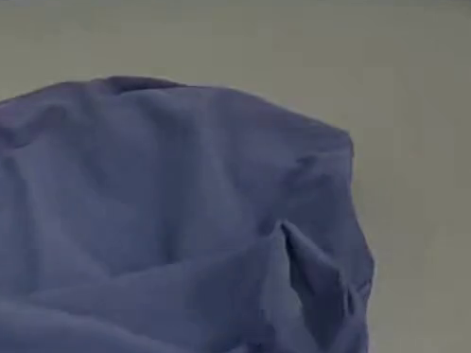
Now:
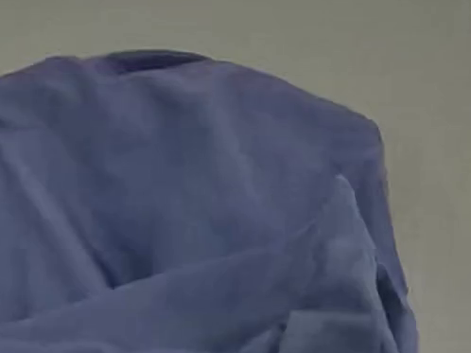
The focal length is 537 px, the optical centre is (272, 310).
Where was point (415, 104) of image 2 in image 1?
[390, 126]
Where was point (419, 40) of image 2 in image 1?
[394, 68]
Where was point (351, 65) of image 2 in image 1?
[330, 93]
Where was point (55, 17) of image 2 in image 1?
[51, 52]
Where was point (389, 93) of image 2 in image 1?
[365, 116]
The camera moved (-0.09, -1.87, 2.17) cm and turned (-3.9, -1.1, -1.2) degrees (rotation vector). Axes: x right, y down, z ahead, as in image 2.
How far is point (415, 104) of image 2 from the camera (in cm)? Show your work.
In image 1: (390, 126)
Lens distortion: too large to triangulate
Depth ≈ 35.6 cm
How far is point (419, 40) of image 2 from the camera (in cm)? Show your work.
In image 1: (394, 68)
Lens distortion: too large to triangulate
Depth ≈ 44.6 cm
